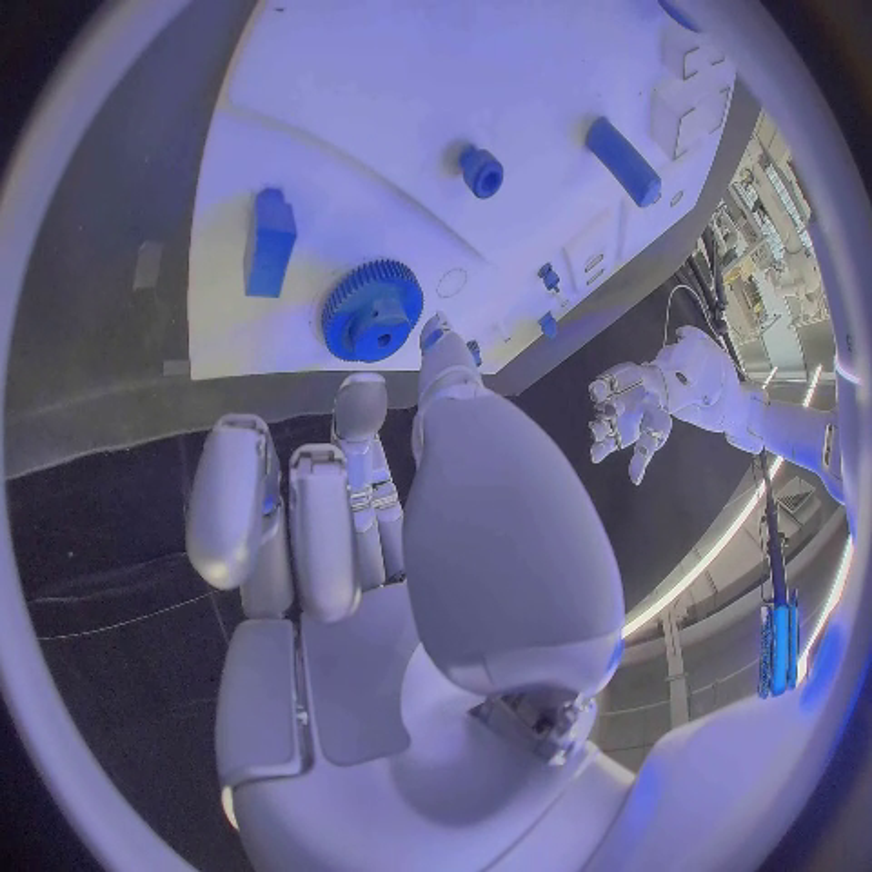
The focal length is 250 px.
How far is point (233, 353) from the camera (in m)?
0.10
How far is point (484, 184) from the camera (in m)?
0.07
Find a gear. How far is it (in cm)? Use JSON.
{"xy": [371, 309], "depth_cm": 11.5}
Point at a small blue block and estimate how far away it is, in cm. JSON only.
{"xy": [269, 240], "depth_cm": 5.2}
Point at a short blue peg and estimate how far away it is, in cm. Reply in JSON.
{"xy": [482, 171], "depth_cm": 6.3}
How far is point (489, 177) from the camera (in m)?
0.07
